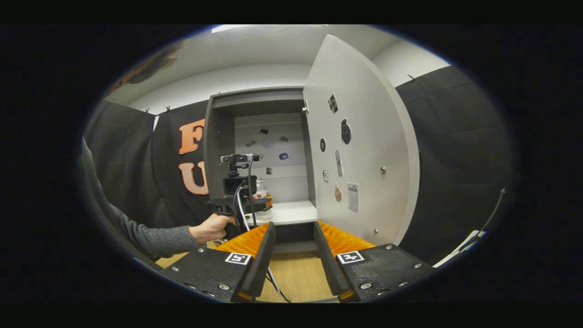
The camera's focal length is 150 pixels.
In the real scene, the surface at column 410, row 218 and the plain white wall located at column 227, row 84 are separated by 1774 mm, point to point.
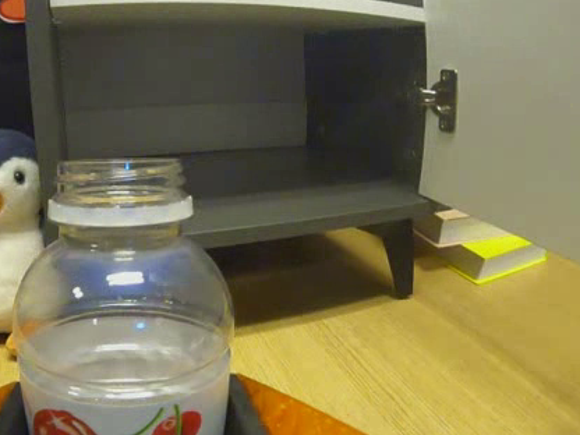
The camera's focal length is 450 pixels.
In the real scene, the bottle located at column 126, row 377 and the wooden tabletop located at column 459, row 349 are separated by 404 mm, point to point.
